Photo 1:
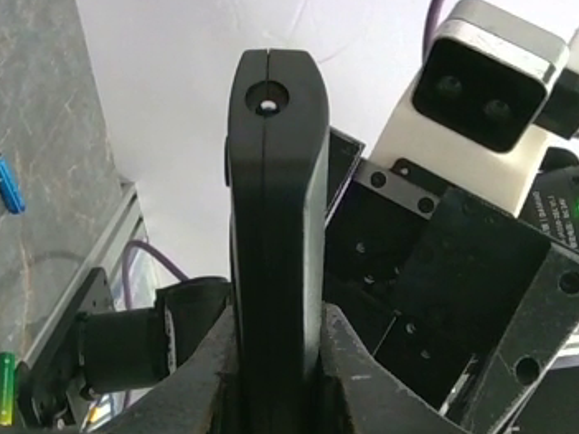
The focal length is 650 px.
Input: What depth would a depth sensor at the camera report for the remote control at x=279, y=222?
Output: roughly 8.1 cm
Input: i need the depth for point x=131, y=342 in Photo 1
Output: roughly 47.6 cm
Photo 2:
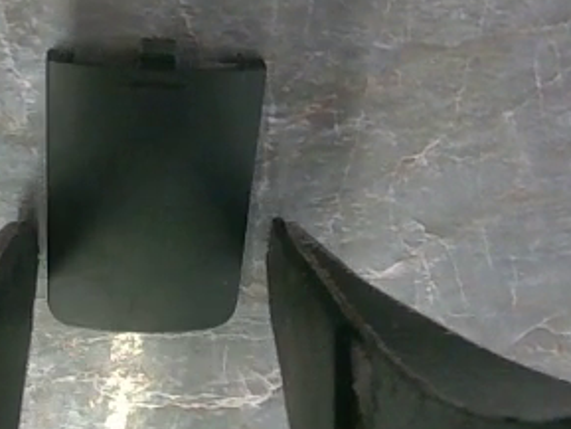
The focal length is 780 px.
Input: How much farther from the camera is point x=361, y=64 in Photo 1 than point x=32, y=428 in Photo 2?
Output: 56.3 cm
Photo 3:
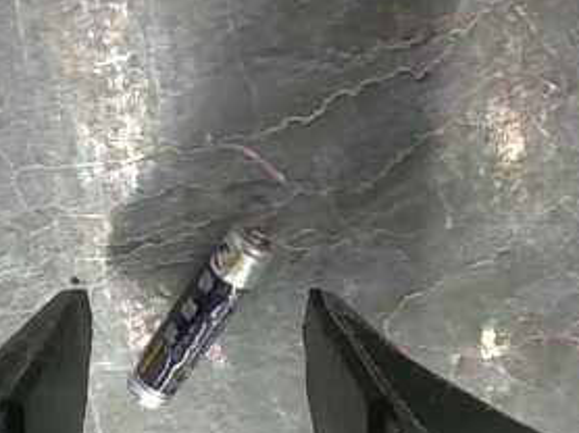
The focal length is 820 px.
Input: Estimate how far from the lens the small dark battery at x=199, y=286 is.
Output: roughly 15.3 cm
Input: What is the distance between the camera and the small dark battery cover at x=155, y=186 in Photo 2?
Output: roughly 13.9 cm
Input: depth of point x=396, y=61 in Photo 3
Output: roughly 14.3 cm
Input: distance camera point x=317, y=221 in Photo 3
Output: roughly 15.4 cm
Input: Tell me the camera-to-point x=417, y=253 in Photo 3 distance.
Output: roughly 15.5 cm
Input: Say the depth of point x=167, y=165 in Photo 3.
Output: roughly 15.2 cm
